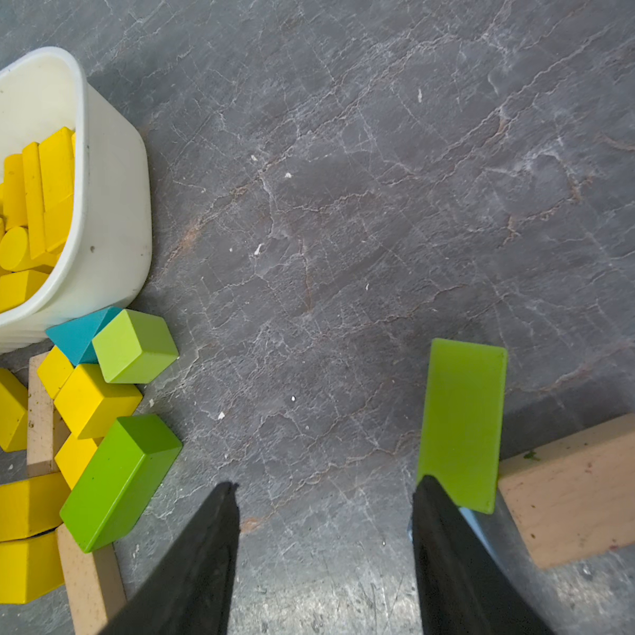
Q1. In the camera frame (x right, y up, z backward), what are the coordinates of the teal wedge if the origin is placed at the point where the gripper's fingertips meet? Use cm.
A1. (-15.2, 3.4, -12.6)

